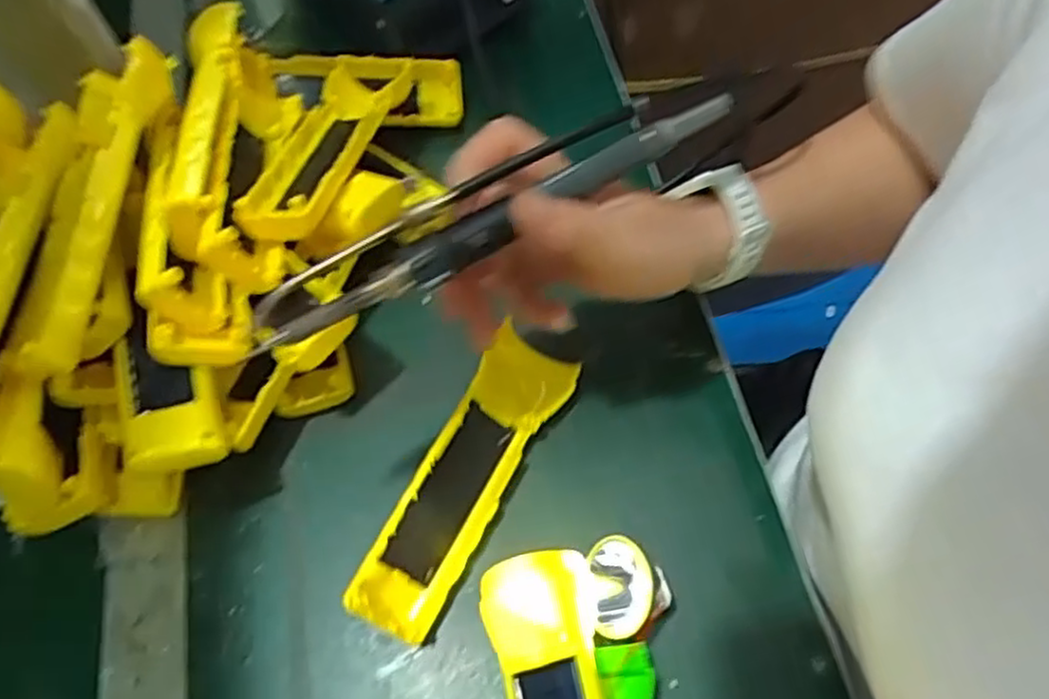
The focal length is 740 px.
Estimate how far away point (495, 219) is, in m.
0.28
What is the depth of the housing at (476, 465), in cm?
36.8
